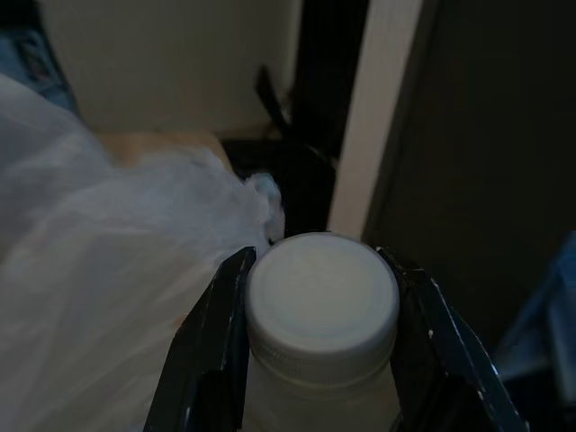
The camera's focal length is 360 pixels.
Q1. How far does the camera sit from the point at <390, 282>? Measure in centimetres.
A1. Somewhere near 8.4 cm.

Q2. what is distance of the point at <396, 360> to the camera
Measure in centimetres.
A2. I'd say 8.5 cm.

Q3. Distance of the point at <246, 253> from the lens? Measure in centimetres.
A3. About 9.8 cm from the camera.

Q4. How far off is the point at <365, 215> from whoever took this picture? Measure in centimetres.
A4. Roughly 116.6 cm.

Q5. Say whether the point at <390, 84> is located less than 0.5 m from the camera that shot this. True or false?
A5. false

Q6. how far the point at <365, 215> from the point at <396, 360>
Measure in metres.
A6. Close to 1.105 m.

